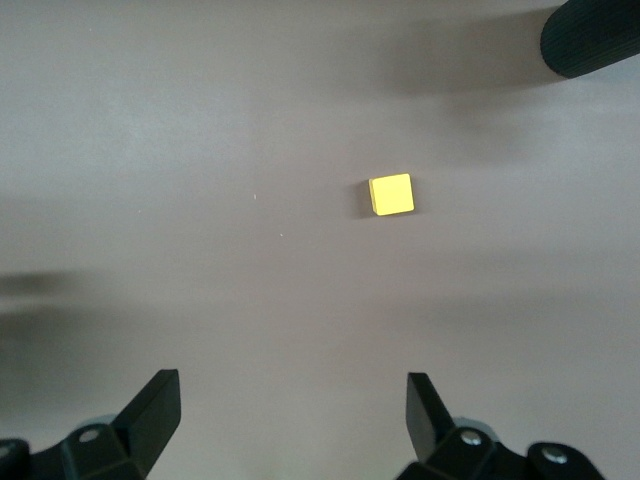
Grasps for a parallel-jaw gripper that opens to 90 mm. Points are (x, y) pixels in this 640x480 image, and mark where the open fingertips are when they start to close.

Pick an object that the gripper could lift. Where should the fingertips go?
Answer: [[364, 197], [414, 189]]

